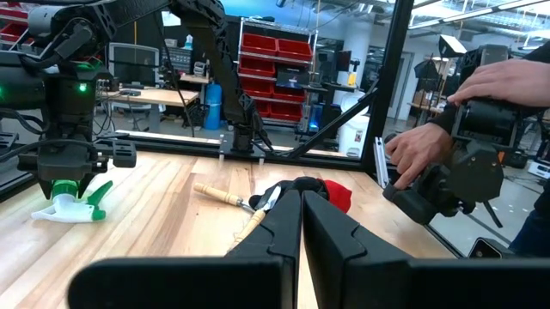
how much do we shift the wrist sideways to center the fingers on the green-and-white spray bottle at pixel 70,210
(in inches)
Approximately 12.3 in to the left.

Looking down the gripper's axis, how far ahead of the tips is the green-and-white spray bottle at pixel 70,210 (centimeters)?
The green-and-white spray bottle at pixel 70,210 is 25.4 cm ahead.

